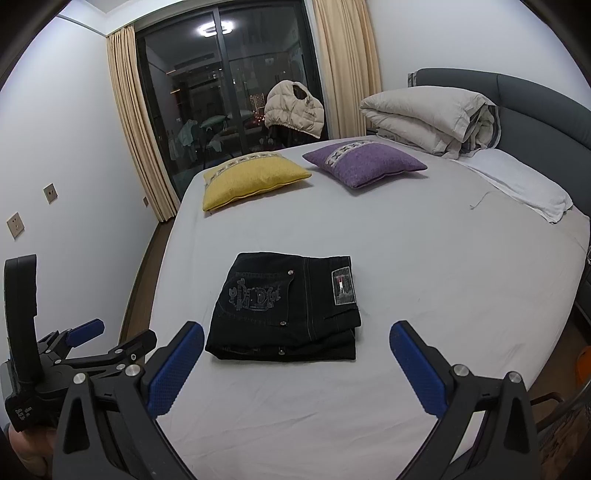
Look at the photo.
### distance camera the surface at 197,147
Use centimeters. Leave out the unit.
275.9

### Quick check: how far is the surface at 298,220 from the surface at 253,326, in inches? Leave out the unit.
15.7

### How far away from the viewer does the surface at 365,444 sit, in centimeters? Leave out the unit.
22.1

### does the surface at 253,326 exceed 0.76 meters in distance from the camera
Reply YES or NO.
NO

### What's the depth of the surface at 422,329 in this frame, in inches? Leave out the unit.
13.6

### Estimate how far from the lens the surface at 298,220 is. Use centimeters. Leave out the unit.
69.8

